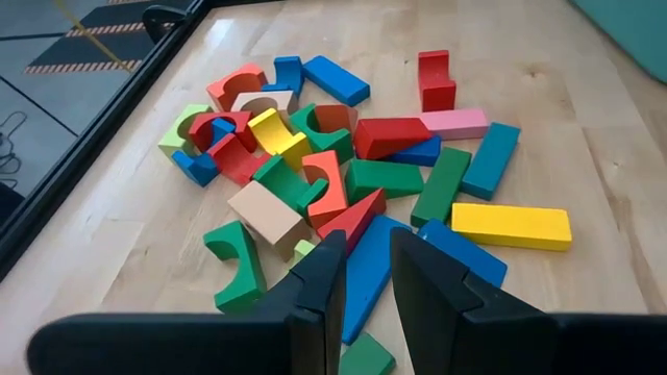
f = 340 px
Q: How about the yellow bar seen at (503,225), does it exceed 4.5 cm across? Return JSON.
A: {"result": false}
Q: Estimate the camera's range to the green block seen at (443,182). (Unit: centimetres) Return JSON.
A: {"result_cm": 26.1}
